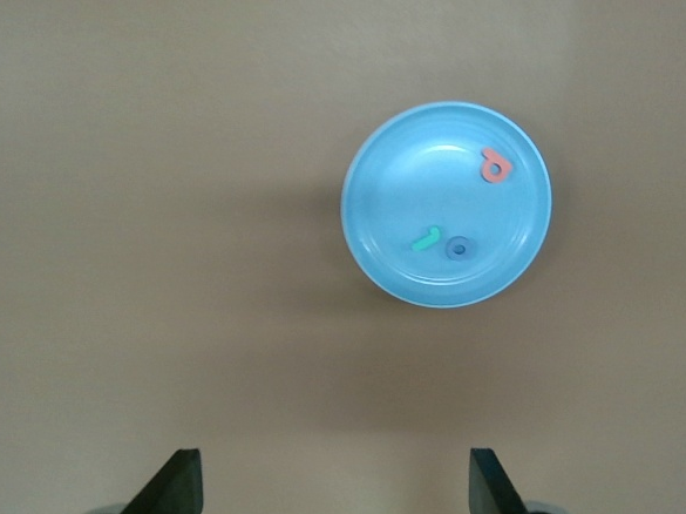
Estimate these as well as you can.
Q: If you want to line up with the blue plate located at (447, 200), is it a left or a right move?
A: Right.
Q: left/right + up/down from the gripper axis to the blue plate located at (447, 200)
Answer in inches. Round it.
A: 4 inches to the right; 5 inches up.
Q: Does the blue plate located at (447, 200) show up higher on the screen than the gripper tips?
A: Yes.
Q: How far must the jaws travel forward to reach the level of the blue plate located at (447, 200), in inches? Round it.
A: Roughly 12 inches.
